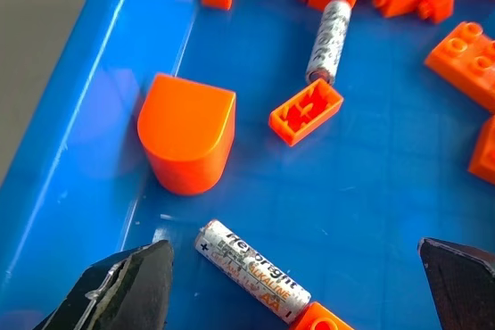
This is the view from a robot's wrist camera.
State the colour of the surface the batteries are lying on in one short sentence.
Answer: The surface is blue.
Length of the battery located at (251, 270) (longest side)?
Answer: 46 mm
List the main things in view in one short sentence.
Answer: There are two batteries, several plastic blocks and a tray, with dark gripper fingers at the edges.
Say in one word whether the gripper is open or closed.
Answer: Open
